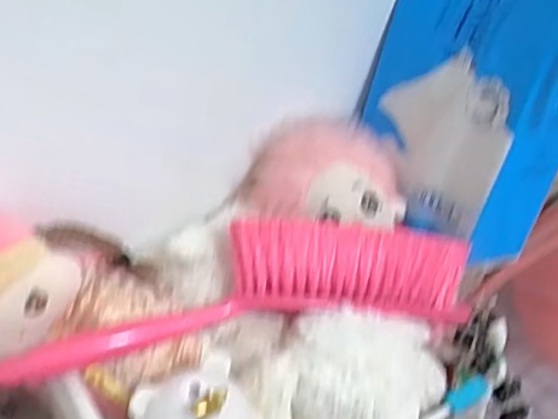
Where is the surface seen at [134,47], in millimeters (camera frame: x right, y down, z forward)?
(-204, -229, 1006)

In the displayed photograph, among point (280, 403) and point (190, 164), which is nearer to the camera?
point (280, 403)

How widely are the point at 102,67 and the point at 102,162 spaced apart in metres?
0.133

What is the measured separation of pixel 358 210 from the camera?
2.063 ft

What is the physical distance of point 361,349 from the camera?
52.1 centimetres

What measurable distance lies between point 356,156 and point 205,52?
1.559ft

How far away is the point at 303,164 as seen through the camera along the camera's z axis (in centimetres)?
64.0

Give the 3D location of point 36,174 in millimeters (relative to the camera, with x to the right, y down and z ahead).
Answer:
(-318, -45, 928)

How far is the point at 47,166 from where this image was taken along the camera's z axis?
93.8 cm

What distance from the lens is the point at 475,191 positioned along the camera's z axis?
0.607m

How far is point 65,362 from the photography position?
522mm

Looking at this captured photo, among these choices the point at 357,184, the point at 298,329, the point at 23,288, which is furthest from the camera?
the point at 357,184

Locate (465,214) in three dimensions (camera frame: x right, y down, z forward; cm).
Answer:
(16.2, 0.5, 62.4)

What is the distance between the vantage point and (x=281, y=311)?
573 mm

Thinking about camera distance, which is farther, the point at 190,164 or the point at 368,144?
the point at 190,164

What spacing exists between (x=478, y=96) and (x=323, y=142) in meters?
0.140

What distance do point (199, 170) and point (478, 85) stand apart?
20.66 inches

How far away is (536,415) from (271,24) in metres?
0.672

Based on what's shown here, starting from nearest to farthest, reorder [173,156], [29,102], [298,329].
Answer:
1. [298,329]
2. [29,102]
3. [173,156]

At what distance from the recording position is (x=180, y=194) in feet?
3.332

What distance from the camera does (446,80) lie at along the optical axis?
24.44 inches

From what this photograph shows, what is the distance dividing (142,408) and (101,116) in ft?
1.899

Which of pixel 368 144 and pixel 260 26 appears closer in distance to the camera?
pixel 368 144
